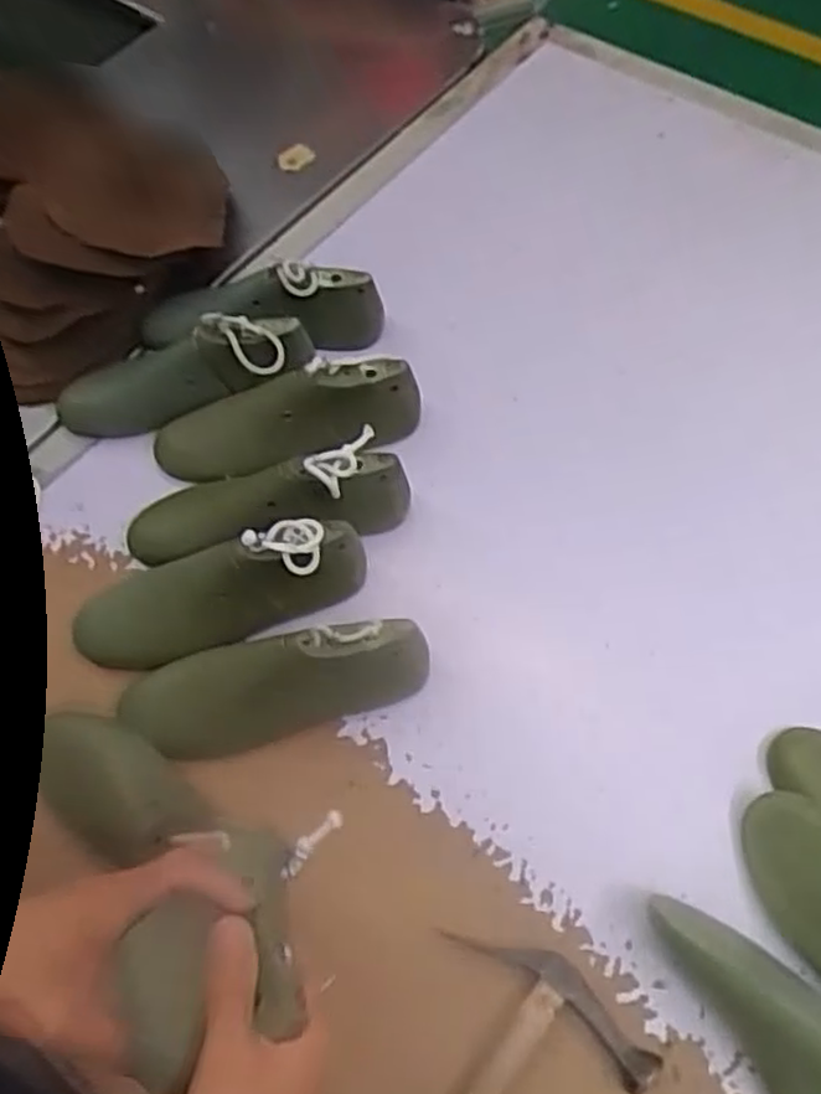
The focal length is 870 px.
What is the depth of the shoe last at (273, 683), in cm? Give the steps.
Opposite edges: (119, 720), (427, 647)
True size: about 24.2 cm
Size in pixels = sqrt((427 - 119)^2 + (720 - 647)^2) = 317 px
Depth = focal length * true size / size in pixels = 870 * 24.2 / 317 = 66.4 cm
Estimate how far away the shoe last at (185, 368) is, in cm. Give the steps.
Opposite edges: (62, 424), (299, 322)
True size: about 23.4 cm
Size in pixels = sqrt((299 - 62)^2 + (424 - 322)^2) = 258 px
Depth = focal length * true size / size in pixels = 870 * 23.4 / 258 = 78.9 cm
